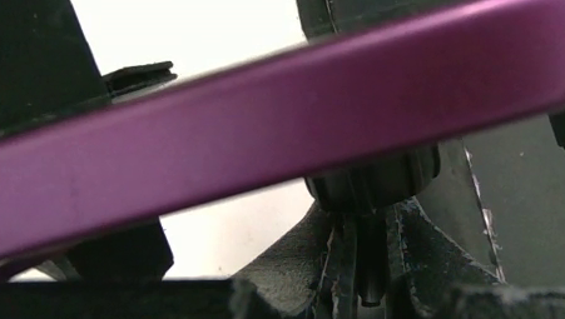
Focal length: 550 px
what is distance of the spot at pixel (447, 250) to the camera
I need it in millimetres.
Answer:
89
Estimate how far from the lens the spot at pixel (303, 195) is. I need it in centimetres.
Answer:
31.7
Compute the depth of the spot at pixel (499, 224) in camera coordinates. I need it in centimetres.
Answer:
29.7
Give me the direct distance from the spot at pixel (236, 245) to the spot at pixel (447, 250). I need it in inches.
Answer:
9.2
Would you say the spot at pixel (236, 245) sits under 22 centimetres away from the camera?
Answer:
No.
